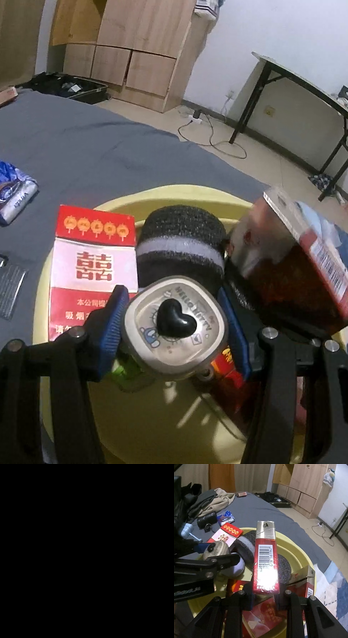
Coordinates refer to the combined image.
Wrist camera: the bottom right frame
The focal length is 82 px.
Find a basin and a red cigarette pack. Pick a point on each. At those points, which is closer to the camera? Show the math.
Basin: at (302, 555), depth ≈ 16.5 cm
Red cigarette pack: at (265, 557), depth ≈ 8.5 cm
Compare the depths: 8.5 < 16.5
Answer: red cigarette pack
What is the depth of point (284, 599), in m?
0.070
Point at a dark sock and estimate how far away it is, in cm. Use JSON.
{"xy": [284, 567], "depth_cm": 14.0}
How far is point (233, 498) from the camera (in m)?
0.363
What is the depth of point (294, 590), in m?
0.114
